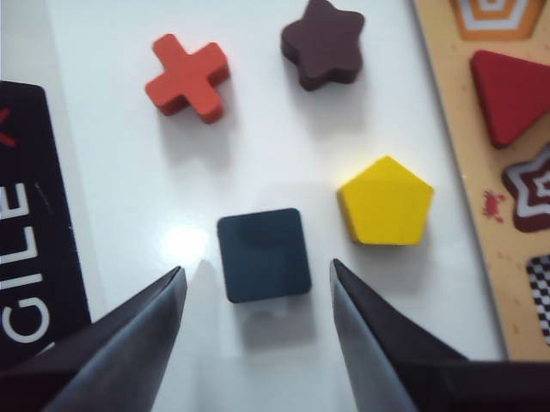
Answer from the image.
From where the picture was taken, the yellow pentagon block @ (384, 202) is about 0.148 meters away.
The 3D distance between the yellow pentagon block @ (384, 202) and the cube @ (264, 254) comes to 0.049 meters.
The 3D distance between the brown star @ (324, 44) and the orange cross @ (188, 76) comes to 0.054 meters.
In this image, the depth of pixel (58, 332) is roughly 0.197 meters.
